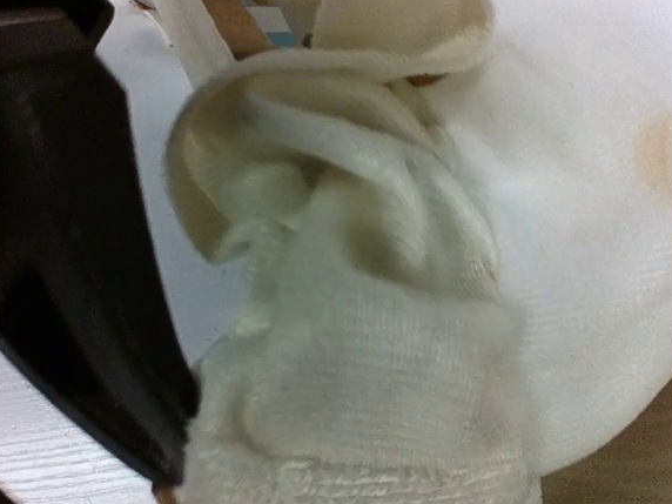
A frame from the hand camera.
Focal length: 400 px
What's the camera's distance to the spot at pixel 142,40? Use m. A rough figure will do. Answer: I'd say 0.24 metres.
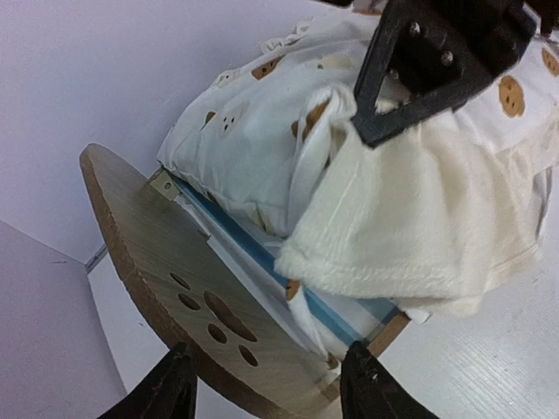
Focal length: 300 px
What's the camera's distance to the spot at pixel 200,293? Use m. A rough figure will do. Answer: I'd say 0.18 metres.
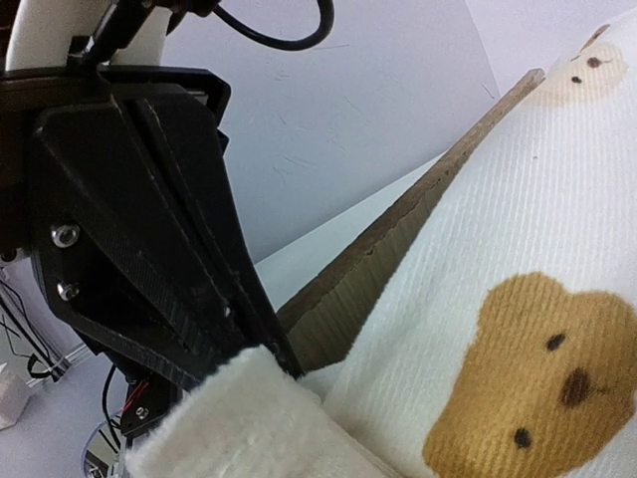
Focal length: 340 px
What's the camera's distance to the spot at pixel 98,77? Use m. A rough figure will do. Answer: I'd say 0.07 metres.
